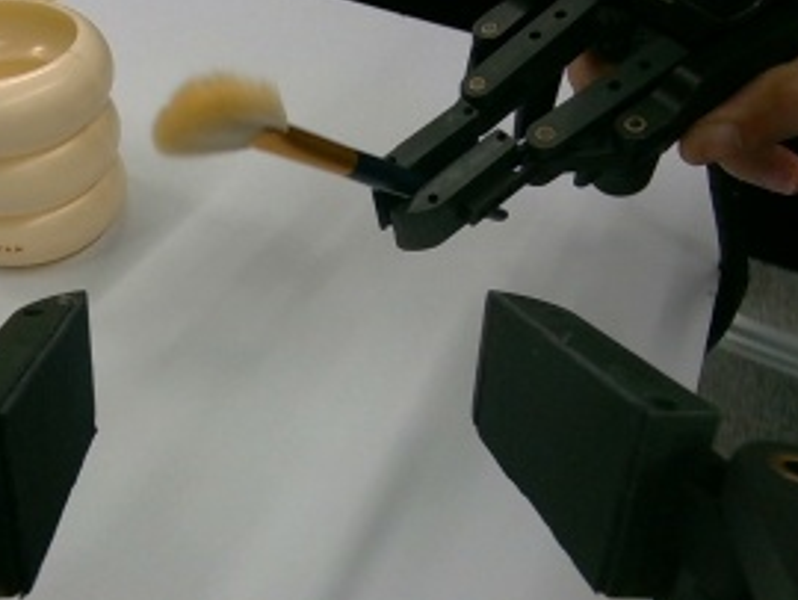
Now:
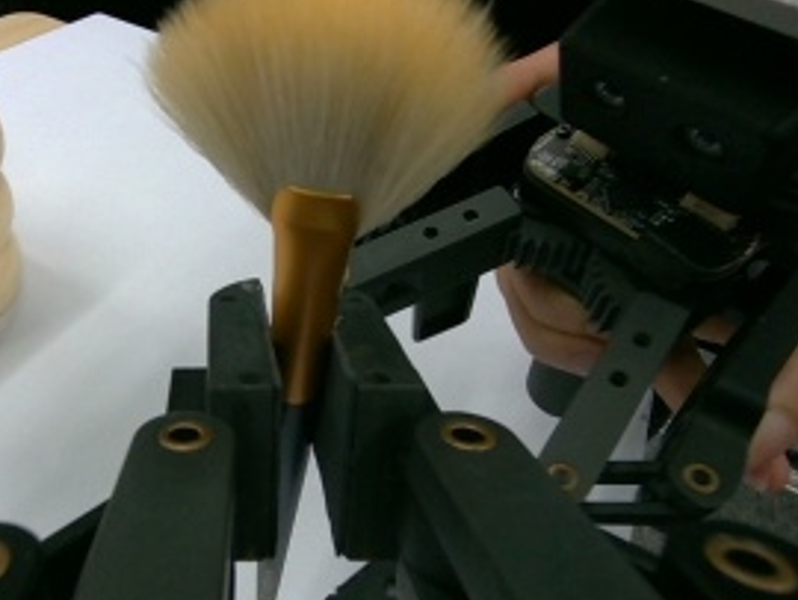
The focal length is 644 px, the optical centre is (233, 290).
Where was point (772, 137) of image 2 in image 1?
out of view
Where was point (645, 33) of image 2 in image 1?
out of view
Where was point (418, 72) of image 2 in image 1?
out of view
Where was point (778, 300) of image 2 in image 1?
moved
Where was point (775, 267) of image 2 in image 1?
moved
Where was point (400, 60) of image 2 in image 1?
out of view
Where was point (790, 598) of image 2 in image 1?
on the gripper
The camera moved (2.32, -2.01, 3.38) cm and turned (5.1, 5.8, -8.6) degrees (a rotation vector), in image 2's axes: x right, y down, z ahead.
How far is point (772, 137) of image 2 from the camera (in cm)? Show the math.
Match in image 1: out of view, so can't triangulate
Depth by eye ~ 11.3 cm
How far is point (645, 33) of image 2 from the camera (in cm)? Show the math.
Match in image 1: out of view, so can't triangulate
Depth by eye ~ 12.5 cm
